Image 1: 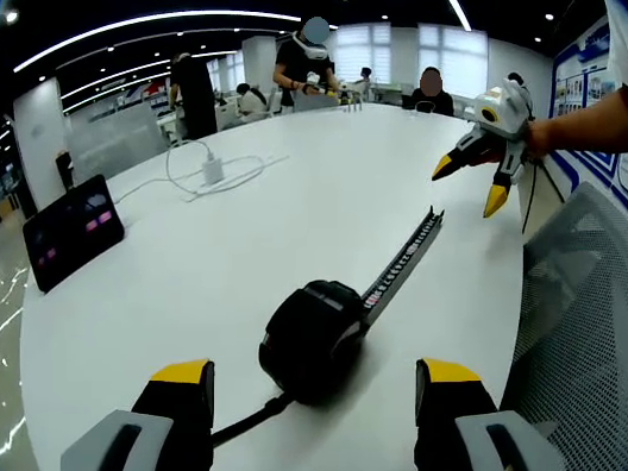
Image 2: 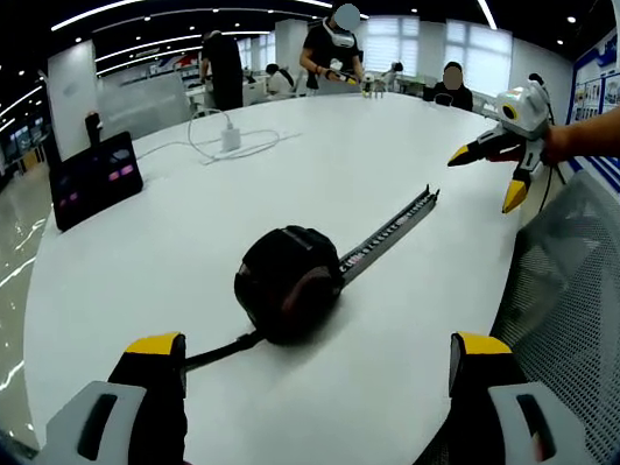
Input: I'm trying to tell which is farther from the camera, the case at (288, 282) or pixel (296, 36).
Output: pixel (296, 36)
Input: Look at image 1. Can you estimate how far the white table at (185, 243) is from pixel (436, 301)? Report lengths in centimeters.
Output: 36.0 cm
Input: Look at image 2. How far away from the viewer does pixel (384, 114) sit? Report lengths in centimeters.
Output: 94.2 cm
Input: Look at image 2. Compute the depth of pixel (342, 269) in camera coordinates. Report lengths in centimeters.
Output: 25.1 cm
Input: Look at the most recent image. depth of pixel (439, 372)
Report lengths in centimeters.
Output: 16.6 cm
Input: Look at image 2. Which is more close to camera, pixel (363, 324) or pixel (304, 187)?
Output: pixel (363, 324)
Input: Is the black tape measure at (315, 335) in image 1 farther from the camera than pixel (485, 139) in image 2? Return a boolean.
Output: false
